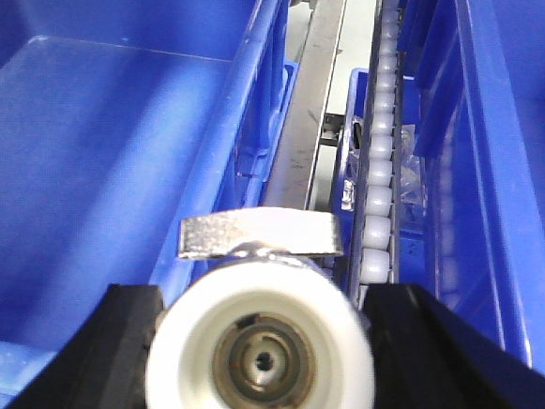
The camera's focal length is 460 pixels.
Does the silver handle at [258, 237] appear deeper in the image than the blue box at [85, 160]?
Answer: No
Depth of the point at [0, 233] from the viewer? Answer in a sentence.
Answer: The point at [0, 233] is at a depth of 40.8 cm.
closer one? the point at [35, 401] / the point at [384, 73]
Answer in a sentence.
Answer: Of the point at [35, 401] and the point at [384, 73], the camera is closer to the point at [35, 401].
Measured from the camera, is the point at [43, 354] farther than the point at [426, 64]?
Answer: No
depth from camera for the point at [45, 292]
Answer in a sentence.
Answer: Looking through the camera, the point at [45, 292] is about 38.9 cm away.
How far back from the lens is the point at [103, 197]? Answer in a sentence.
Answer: Measured from the camera, the point at [103, 197] is 43.3 cm away.
